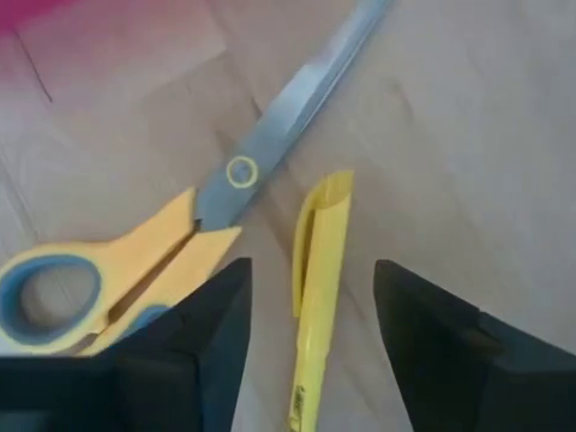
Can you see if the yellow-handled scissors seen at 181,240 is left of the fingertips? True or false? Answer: True.
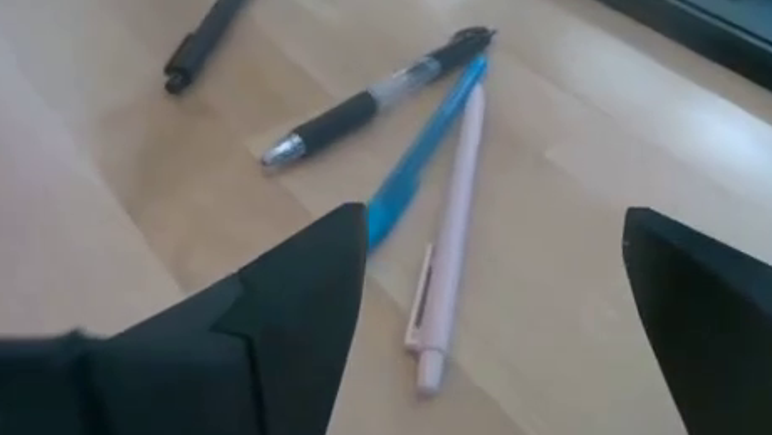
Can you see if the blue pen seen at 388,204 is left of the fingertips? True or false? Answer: True.
